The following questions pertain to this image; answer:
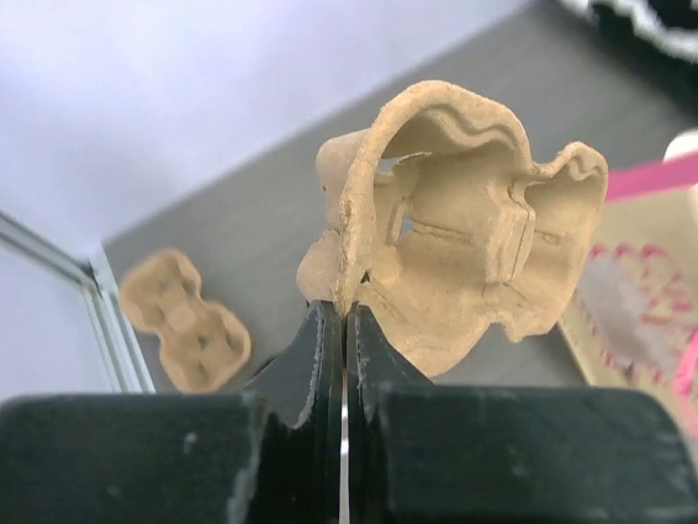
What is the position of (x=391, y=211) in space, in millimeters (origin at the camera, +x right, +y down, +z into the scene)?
(17, -21, 197)

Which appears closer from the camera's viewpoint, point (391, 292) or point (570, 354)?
point (391, 292)

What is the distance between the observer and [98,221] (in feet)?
2.31

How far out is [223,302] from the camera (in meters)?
0.66

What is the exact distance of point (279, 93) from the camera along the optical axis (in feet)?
2.25

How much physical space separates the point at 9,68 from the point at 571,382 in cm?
69.0

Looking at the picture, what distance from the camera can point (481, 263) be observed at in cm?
19.8

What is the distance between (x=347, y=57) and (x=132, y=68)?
0.30 metres

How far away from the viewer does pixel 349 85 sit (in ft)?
2.45

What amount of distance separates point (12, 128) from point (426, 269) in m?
0.55

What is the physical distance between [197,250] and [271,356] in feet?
0.66

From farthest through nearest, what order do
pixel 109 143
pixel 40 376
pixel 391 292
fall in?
1. pixel 109 143
2. pixel 40 376
3. pixel 391 292

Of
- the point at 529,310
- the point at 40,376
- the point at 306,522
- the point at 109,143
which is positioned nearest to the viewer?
the point at 306,522

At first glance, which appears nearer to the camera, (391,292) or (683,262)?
(391,292)

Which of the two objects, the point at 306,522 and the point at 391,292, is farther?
the point at 391,292

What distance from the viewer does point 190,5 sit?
0.53m

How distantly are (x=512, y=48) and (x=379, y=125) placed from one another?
2.501ft

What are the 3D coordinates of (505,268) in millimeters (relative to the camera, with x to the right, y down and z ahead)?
(65, 3, 200)

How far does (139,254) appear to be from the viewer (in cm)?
71.9

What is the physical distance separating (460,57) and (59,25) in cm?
57.3

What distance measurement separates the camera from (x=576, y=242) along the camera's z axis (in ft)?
0.84

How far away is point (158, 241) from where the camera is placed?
0.72 metres

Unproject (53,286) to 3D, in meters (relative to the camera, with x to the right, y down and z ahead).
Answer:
(-0.400, 0.033, 0.654)
